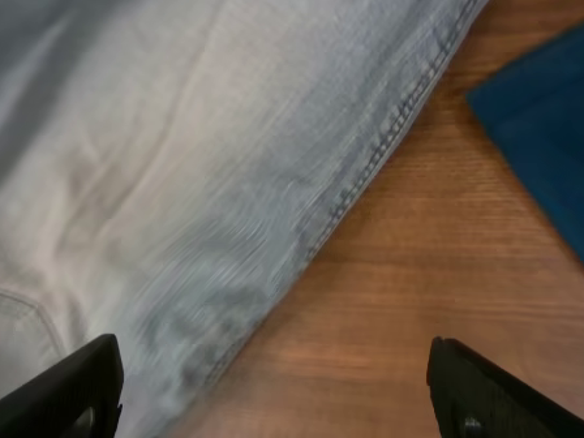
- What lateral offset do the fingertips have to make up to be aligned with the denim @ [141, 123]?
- 7.6 cm left.
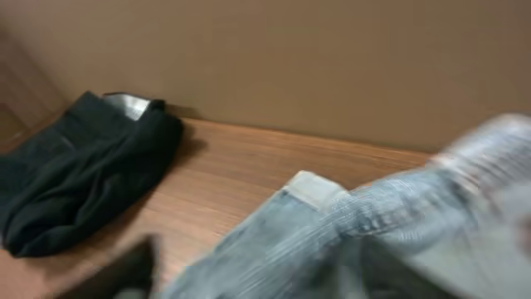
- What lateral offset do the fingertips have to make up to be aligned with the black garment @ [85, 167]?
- 23.0 cm left.
